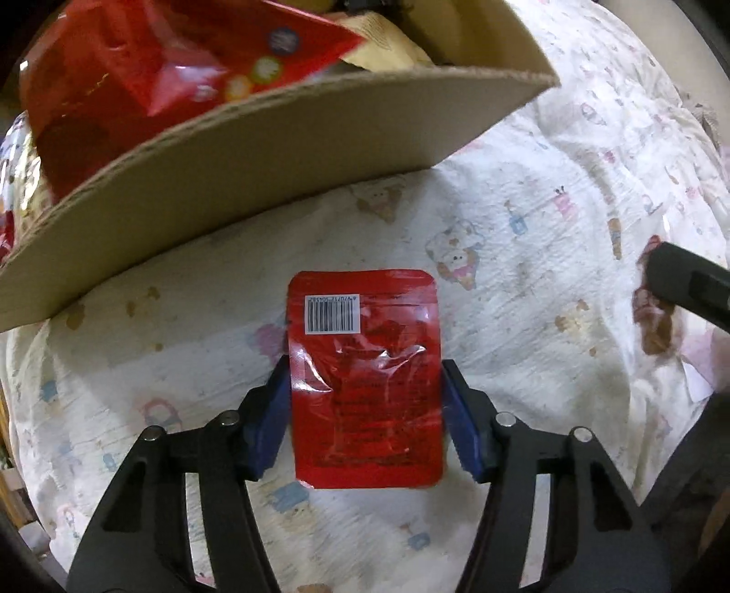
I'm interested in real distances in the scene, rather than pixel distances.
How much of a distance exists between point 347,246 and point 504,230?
3.17 inches

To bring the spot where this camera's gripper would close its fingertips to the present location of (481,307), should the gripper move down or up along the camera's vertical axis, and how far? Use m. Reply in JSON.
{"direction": "up", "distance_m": 0.028}

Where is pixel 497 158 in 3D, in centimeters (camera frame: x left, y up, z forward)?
(-7.8, 8.1, 14.2)

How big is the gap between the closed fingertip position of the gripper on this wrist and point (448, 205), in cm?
8.9

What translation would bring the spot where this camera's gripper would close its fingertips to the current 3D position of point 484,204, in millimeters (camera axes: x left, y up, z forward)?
(-62, 81, 2)

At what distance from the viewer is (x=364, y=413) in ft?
0.335

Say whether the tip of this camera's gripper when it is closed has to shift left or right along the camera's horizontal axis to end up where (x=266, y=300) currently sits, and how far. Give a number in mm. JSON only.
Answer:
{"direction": "left", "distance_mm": 42}

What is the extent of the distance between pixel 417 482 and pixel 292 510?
0.059 meters

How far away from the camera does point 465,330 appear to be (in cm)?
12.1

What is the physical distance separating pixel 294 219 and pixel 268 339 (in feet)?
0.177

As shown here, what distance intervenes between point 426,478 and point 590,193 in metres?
0.201

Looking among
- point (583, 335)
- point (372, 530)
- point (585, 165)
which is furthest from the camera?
point (585, 165)

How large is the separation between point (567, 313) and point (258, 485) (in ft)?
0.572

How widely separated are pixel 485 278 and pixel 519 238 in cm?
3.2

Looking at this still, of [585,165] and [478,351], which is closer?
[478,351]

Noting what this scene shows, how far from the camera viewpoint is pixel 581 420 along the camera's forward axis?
109 millimetres

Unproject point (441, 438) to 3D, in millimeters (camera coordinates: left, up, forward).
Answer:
(-31, -60, 102)

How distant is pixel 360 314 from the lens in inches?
4.29

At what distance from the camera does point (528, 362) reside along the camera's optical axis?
11.8 cm

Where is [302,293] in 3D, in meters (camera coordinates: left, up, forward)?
(0.025, 0.000, 0.110)

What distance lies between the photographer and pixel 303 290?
0.361 ft

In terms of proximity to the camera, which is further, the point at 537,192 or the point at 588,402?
the point at 537,192

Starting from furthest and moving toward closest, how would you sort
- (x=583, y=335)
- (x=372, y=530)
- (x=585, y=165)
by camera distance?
(x=585, y=165) → (x=583, y=335) → (x=372, y=530)

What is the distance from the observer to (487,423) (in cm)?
7.3

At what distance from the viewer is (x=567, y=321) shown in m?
0.121

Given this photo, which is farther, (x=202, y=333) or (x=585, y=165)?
(x=585, y=165)

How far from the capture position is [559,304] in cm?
12.2
